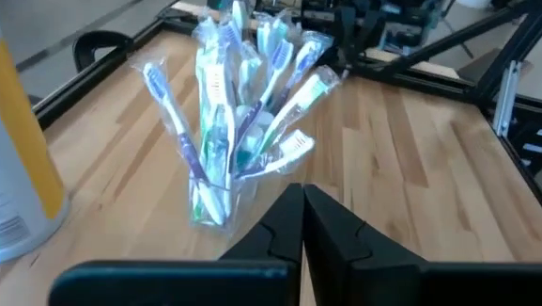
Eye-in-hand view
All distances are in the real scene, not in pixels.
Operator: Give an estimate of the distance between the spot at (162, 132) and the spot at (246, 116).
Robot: roughly 18.8 cm
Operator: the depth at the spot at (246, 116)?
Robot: roughly 30.8 cm
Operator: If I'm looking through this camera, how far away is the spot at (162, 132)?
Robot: roughly 44.2 cm
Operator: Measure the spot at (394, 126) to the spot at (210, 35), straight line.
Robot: roughly 40.9 cm
